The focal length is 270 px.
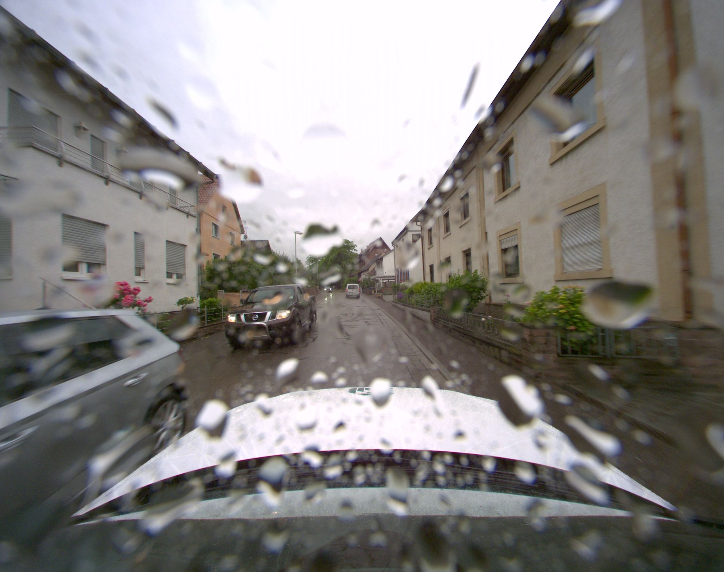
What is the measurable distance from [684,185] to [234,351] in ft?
28.2

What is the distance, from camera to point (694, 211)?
11.6 feet

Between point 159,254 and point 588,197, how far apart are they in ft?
39.1

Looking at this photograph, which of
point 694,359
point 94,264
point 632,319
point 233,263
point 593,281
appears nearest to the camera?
point 694,359

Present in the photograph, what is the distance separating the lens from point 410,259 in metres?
26.8

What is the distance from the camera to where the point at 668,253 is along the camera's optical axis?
387 centimetres

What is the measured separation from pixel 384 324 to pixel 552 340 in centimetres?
725

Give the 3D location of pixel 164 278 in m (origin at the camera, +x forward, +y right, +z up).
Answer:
(9.28, -6.94, 0.19)

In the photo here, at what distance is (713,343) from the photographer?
134 inches

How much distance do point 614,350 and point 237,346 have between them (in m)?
7.76

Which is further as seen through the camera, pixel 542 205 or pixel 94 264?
pixel 94 264

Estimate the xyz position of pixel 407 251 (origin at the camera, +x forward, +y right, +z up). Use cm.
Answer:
(2751, 410, 331)

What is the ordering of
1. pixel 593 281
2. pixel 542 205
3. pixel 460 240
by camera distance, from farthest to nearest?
pixel 460 240 > pixel 542 205 > pixel 593 281

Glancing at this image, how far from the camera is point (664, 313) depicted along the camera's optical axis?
3938mm

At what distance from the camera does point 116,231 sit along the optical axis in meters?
7.53

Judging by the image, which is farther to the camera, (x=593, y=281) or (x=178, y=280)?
(x=178, y=280)

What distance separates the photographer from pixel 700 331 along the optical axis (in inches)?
135

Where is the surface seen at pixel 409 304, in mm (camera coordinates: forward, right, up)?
(14331, 2230, -1037)

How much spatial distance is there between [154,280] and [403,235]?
76.2ft

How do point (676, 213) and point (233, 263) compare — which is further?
point (233, 263)

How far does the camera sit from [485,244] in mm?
9793

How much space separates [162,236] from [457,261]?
11908mm

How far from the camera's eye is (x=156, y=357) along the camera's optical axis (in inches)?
99.2
